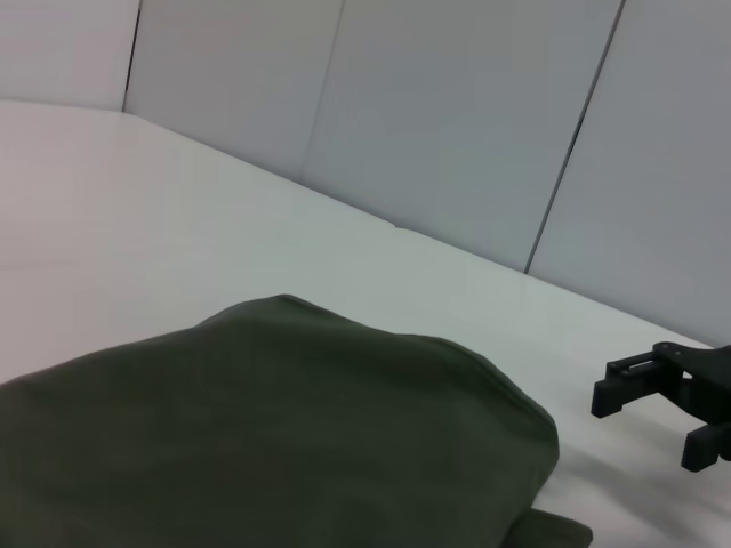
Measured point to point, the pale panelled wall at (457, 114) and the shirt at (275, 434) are 66 cm apart.
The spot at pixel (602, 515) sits 38 cm from the camera.
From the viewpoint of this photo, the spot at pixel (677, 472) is 46 cm away.
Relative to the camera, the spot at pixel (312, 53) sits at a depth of 102 cm.
